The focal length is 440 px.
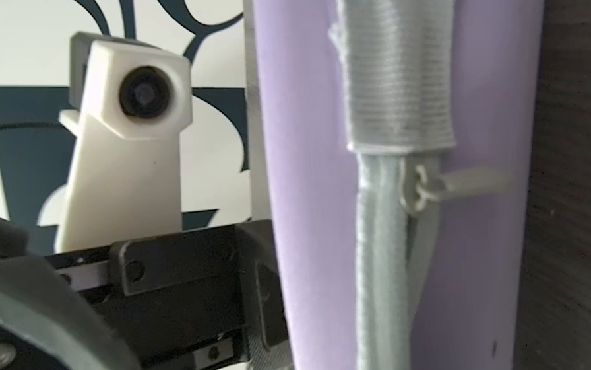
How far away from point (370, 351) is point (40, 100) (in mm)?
618

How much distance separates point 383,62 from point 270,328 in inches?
5.93

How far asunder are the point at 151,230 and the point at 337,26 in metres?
0.16

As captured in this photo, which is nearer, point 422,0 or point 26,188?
point 422,0

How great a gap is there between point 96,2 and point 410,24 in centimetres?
59.4

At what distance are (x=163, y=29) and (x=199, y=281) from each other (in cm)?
46.9

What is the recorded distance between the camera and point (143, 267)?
7.51 inches

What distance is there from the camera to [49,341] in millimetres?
133

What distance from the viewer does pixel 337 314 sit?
0.07 metres

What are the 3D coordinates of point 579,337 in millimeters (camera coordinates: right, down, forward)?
(82, 41, 116)

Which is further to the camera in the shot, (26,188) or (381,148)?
(26,188)

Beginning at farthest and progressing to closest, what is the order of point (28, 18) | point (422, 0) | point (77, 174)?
point (28, 18)
point (77, 174)
point (422, 0)

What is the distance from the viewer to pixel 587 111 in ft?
0.36

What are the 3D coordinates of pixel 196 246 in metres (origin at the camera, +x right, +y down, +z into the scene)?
(-0.042, 0.025, 0.202)

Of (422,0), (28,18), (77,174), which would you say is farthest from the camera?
(28,18)

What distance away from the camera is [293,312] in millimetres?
78

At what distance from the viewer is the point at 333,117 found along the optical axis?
0.07 m

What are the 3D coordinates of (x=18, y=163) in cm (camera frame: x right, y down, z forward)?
(-33.0, -2.3, 59.8)

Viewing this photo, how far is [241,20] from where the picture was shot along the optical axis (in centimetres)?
61.3

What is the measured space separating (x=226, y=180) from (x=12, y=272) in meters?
0.52

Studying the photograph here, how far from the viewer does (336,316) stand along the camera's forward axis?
0.07 m

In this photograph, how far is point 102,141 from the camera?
188 millimetres
